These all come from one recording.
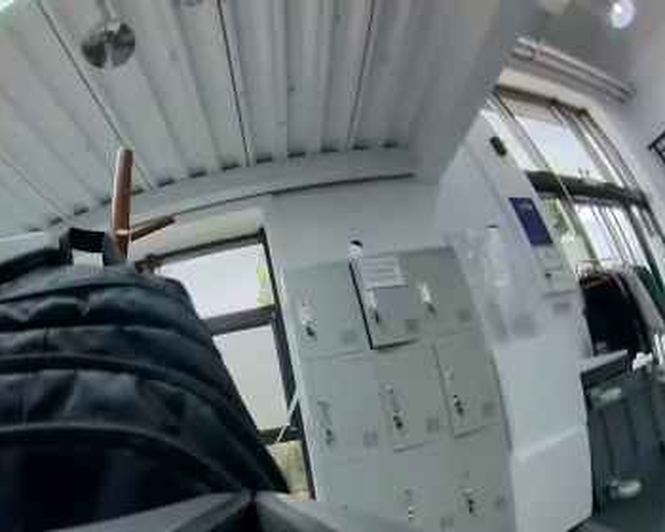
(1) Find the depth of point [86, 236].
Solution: It's about 0.8 ft away.
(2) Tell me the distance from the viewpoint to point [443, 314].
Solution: 4.5 ft.
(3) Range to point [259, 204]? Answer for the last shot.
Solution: 6.7 ft or so.
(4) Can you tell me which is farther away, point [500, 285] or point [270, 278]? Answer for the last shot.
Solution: I'd go with point [270, 278].
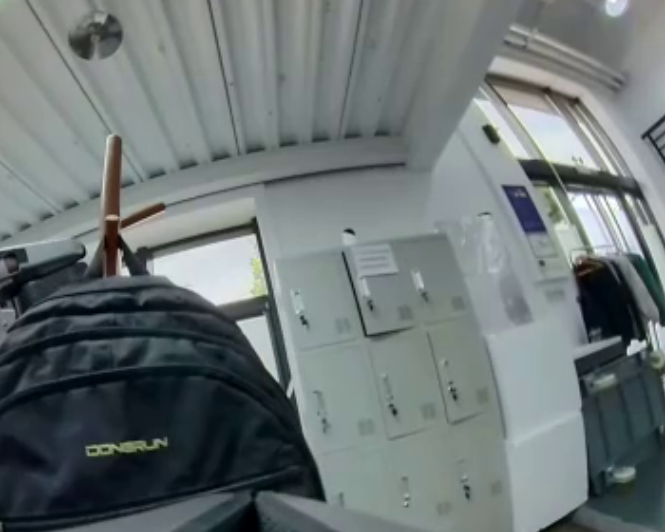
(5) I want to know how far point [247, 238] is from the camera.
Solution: The camera is 7.3 ft from point [247, 238].
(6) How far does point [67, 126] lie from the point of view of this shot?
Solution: Somewhere near 4.0 ft.
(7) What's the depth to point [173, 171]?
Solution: About 6.2 ft from the camera.
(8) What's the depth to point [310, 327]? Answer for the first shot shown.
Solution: The camera is 4.0 ft from point [310, 327].
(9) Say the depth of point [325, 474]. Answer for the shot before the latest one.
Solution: Close to 3.2 ft.
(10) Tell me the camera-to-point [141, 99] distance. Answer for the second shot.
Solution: It's about 4.5 ft away.
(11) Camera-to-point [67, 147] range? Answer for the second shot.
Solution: Looks like 4.4 ft.
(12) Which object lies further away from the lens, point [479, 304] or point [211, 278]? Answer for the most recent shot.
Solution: Point [211, 278].
